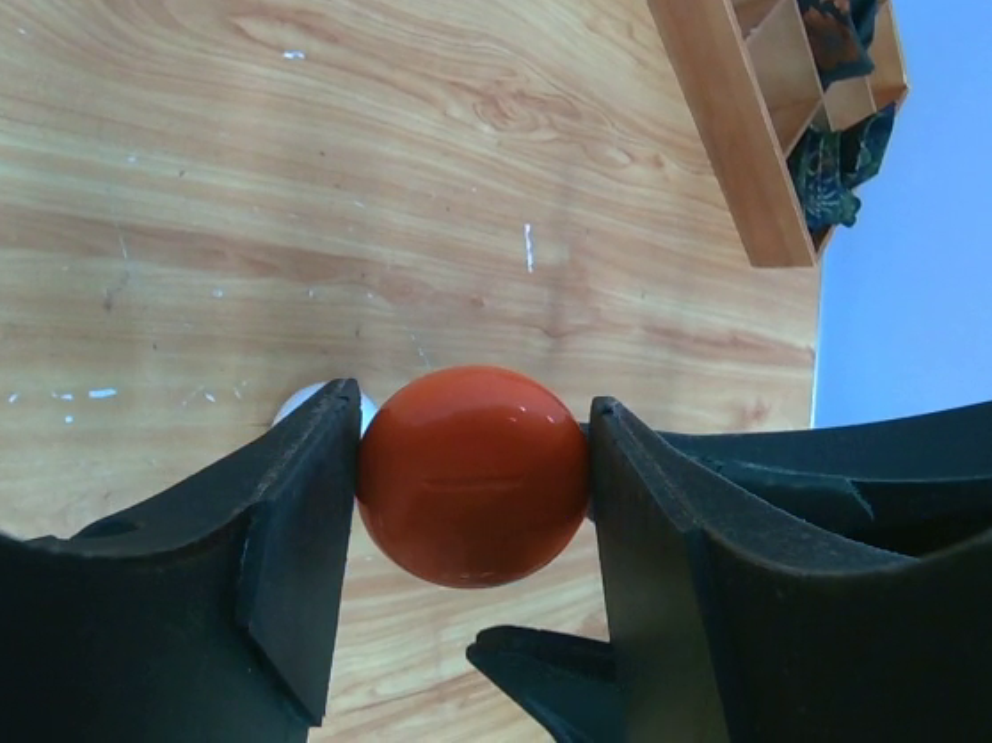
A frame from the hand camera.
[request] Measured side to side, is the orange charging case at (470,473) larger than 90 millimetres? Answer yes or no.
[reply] no
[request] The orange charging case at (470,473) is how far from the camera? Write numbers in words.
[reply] one hundred thirty-four millimetres
